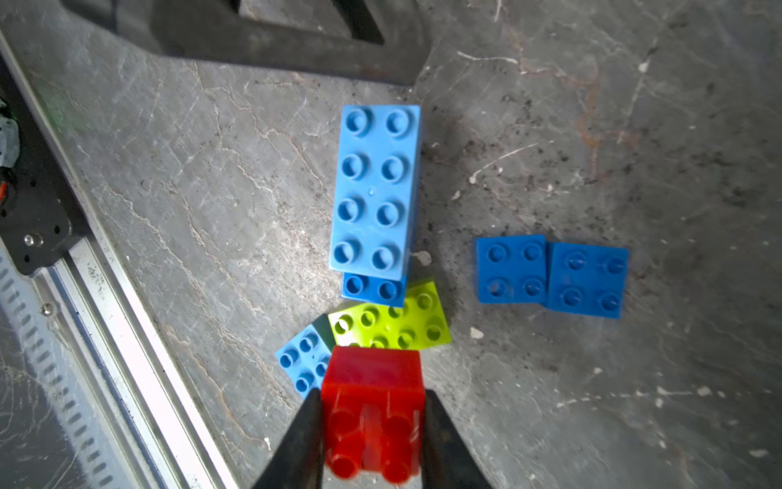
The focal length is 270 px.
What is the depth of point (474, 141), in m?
0.156
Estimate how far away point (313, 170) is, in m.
0.175
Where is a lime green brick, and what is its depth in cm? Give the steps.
Position in the image: (370, 324)
Opposite edges: (336, 342), (442, 309)
Span in the image = √((442 − 336)² + (342 − 309)²) = 111 px
Physical span ≈ 6.3 cm
Distance from the camera = focal length × physical span / span in the image = 270 × 6.3 / 111 = 15.3 cm
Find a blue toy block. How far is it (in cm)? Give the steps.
Position in the image: (376, 194)
Opposite edges: (336, 186), (416, 194)
Span in the image = √((416 − 336)² + (194 − 186)²) = 80 px
Physical span ≈ 3.3 cm
Distance from the camera = focal length × physical span / span in the image = 270 × 3.3 / 80 = 11.1 cm
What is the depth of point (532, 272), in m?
0.136
